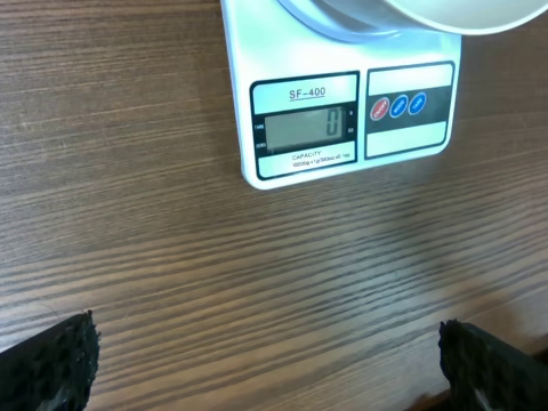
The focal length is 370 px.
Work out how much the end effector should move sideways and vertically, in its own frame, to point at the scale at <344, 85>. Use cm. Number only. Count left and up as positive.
[-3.8, 4.1]
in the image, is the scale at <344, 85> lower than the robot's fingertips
no
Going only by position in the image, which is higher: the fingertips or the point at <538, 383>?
the fingertips
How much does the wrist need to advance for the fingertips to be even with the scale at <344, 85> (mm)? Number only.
152
